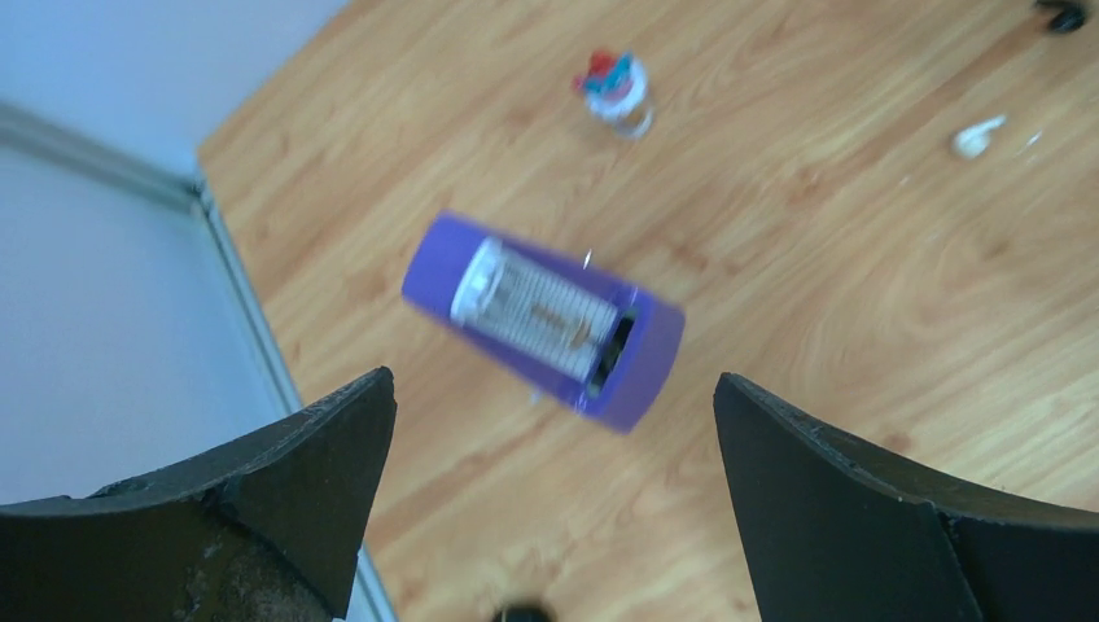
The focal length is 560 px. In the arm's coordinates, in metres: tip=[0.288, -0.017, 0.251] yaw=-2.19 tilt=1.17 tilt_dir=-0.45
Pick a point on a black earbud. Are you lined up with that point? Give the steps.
Black earbud: at (1063, 26)
Spot straight below the gripper: (692, 428)
Offset right in the picture ≈ 0.228 m
Offset up in the picture ≈ 0.226 m
Picture right, in the arm's axes = (cos(yaw), sin(yaw)) = (cos(-2.19), sin(-2.19)) = (-0.580, -0.814)
Picture up, in the arm's axes = (-sin(yaw), cos(yaw)) = (0.814, -0.580)
Move = offset right · picture right + offset up · picture up = 0.228 · (-0.580, -0.814) + 0.226 · (0.814, -0.580) = (0.052, -0.317) m
Goal = tip + move = (0.288, -0.017) + (0.052, -0.317) = (0.340, -0.334) m
Distance to move = √(0.052² + (-0.317)²) = 0.321 m
Lined up (within 0.02 m)? 0.321 ≥ 0.02, so no
